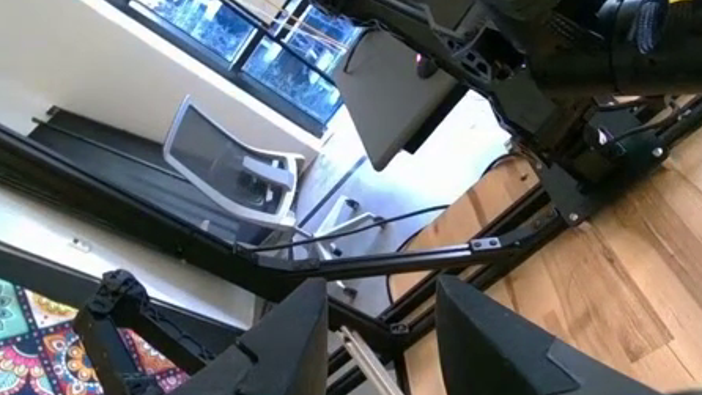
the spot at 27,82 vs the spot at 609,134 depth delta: 2.8 m.
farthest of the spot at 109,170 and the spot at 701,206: The spot at 109,170.
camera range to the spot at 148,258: 3.1 m.
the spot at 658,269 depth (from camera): 0.5 m.
